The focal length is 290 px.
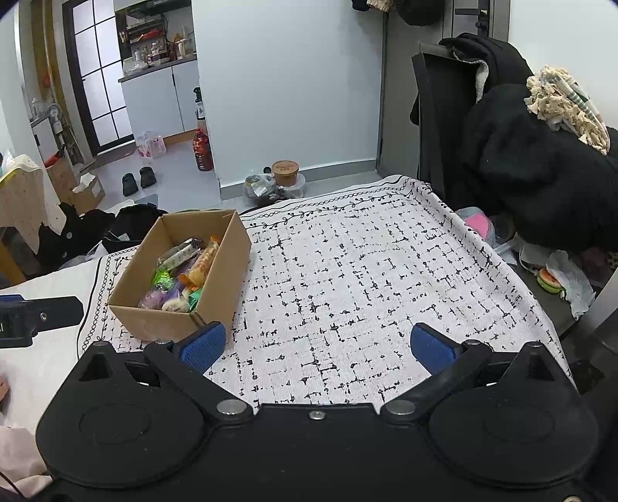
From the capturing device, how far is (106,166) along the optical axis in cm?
212.6

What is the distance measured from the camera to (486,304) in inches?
14.80

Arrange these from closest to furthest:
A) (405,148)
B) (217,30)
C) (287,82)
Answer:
1. (217,30)
2. (287,82)
3. (405,148)

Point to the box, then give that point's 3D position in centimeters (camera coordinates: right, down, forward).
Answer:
[154,322], at (-20.9, 8.8, 32.2)

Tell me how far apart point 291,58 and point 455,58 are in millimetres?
933

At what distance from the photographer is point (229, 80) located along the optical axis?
1.15 meters

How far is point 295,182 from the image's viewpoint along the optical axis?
1439 millimetres

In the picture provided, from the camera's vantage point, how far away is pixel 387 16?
41.46 inches

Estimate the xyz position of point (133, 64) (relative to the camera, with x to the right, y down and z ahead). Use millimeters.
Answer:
(-1623, -1680, 1740)

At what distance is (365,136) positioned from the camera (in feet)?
5.07

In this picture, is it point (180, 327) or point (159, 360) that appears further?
point (180, 327)

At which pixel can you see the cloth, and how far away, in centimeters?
(367, 278), 44.7 centimeters

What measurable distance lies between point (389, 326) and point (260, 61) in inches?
51.37

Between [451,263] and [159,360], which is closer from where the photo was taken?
[159,360]

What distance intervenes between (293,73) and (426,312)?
129.9cm

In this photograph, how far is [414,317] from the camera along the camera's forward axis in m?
0.38

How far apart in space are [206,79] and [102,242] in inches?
34.50

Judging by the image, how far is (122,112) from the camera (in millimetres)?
2226

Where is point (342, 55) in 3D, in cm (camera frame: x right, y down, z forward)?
(12.7, -99.5, 119.3)
